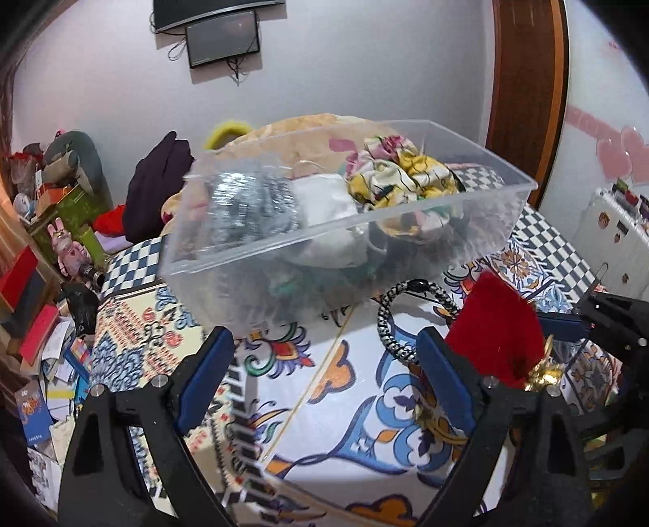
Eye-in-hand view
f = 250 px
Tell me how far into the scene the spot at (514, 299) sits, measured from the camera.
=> I'd estimate 119 millimeters.
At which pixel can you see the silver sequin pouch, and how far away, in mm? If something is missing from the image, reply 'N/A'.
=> (251, 206), 125 millimeters
